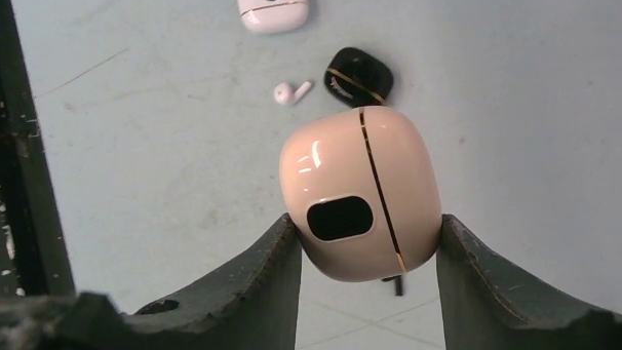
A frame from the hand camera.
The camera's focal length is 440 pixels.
I'd like to know the width of the closed beige charging case at <361, 192>.
Close to 0.042 m.

